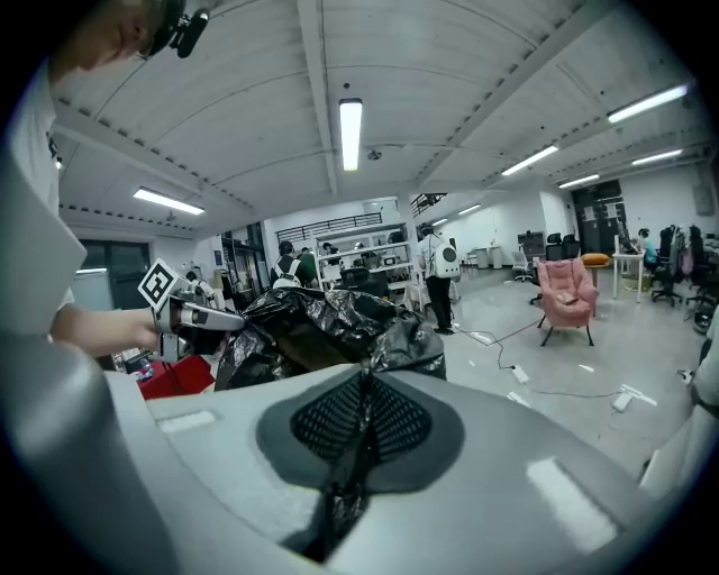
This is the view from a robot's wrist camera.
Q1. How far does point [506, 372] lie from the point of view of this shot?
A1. 119 centimeters or so.

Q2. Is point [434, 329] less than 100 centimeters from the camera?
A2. No.

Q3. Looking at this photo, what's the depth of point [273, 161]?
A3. Estimated at 196 centimeters.

